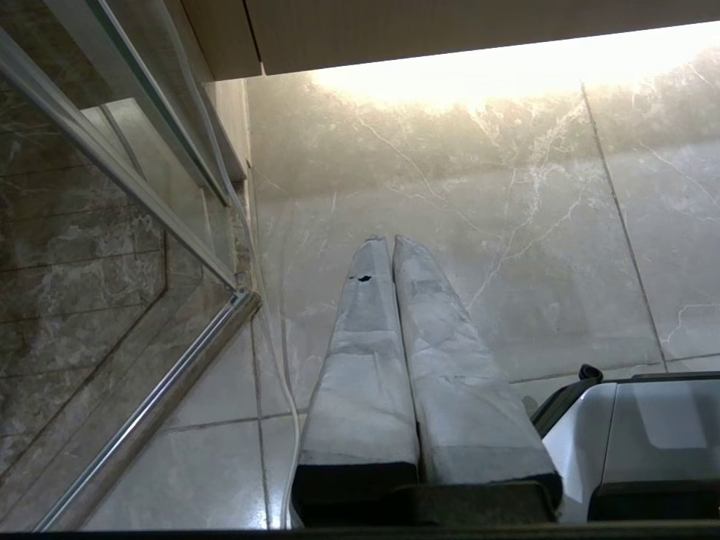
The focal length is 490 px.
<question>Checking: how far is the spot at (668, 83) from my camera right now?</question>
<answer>About 84.1 centimeters.</answer>
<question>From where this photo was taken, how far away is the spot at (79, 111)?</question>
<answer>About 29.9 centimeters.</answer>
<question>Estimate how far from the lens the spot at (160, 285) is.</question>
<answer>About 69.0 centimeters.</answer>
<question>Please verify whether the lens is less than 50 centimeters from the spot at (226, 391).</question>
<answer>No.</answer>
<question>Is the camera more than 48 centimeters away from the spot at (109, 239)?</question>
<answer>Yes.</answer>
